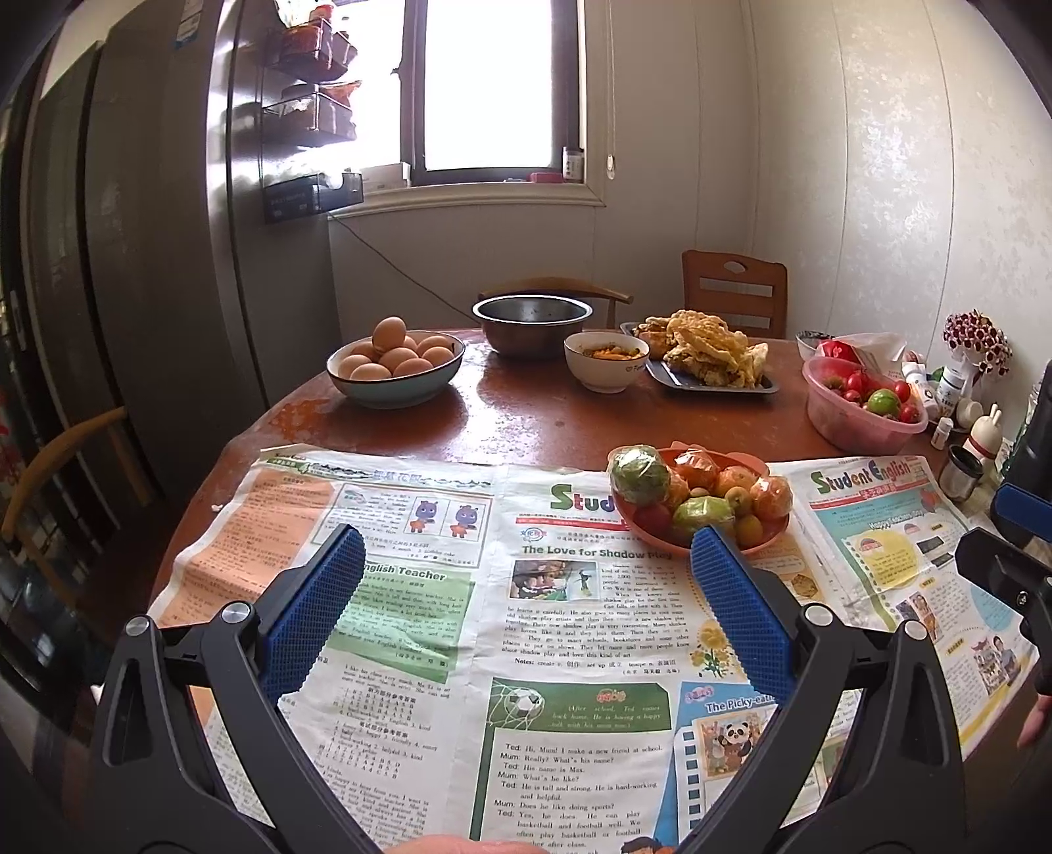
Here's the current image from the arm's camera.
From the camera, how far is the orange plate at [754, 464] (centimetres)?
34.5 cm
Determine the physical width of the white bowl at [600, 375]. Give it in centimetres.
10.1 cm
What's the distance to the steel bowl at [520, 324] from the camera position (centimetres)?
56.5 cm
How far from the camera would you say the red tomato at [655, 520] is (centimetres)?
29.2 cm
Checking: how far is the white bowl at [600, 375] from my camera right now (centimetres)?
49.8 cm
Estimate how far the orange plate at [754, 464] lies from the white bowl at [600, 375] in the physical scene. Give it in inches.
8.7 in
